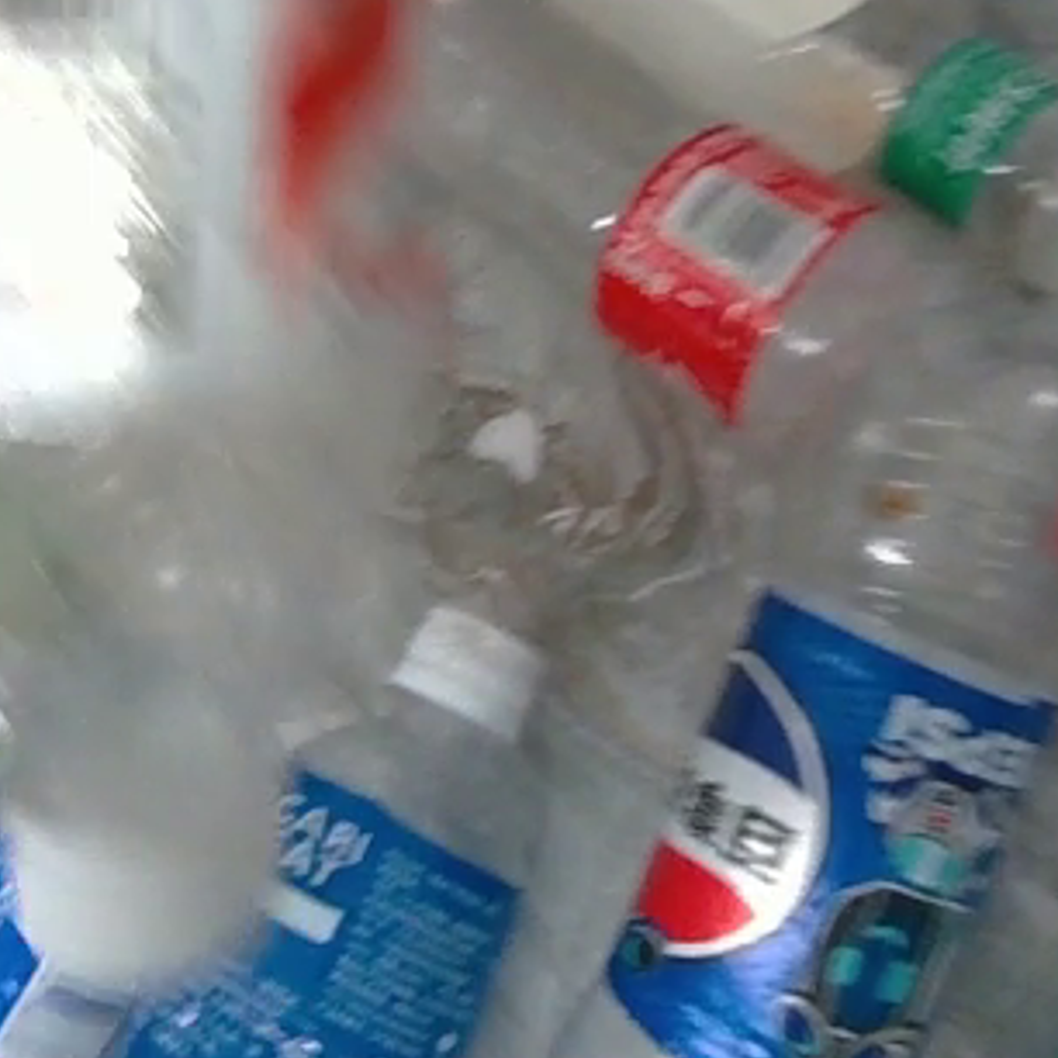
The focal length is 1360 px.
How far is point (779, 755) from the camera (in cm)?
22.3
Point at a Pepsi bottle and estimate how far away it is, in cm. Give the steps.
Pixel: (952, 541)
Edge pixels: (717, 703), (1014, 819)
Size in pixels = √((1014 − 717)² + (819 − 703)²) = 319 px
Real size ≈ 5.1 cm
Depth = focal length × real size / size in pixels = 1360 × 5.1 / 319 = 21.7 cm
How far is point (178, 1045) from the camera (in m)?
0.26
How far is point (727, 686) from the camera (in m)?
0.24
